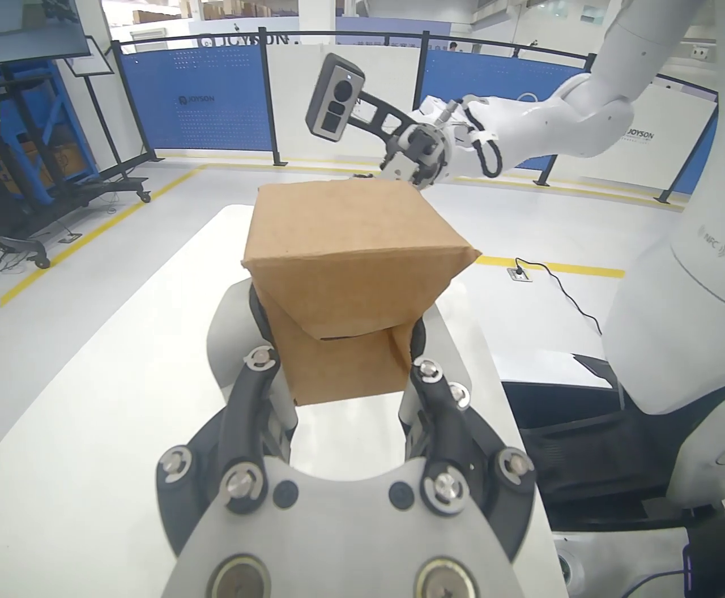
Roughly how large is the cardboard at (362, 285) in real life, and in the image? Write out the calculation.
Physical size ≈ 10.3 cm
Edges: (355, 179), (370, 395)
Size in the image = √((370 - 355)² + (395 - 179)²) = 217 px
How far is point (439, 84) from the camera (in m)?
2.41
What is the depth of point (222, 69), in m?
2.49
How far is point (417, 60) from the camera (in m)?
2.31
